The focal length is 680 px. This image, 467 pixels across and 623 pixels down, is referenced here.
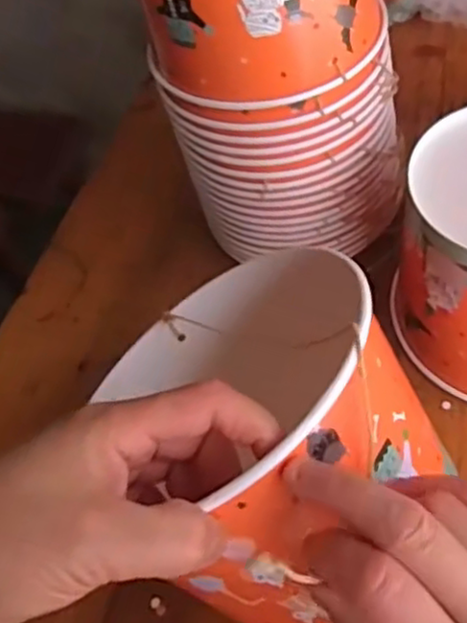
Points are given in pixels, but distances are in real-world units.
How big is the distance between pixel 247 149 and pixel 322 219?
84 millimetres

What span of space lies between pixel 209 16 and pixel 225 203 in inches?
6.05

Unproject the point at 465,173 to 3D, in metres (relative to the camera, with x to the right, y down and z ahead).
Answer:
(0.139, -0.082, 0.383)

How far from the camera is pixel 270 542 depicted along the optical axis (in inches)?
11.18

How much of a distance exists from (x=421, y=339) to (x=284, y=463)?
21.1 centimetres

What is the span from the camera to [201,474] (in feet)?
0.971

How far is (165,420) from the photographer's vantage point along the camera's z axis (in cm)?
26.3

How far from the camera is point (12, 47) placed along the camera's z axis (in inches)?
45.23

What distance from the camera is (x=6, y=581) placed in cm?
23.4

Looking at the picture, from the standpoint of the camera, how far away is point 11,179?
3.676 feet

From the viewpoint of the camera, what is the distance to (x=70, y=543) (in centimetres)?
23.8

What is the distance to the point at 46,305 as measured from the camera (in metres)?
0.572

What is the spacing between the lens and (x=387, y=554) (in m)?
0.228

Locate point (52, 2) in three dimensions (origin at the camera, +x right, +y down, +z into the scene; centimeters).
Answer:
(-29.0, -50.3, 108.7)

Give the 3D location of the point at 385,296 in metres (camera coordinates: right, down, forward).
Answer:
(0.114, -0.013, 0.499)

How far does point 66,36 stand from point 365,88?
860mm

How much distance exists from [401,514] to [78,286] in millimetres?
403
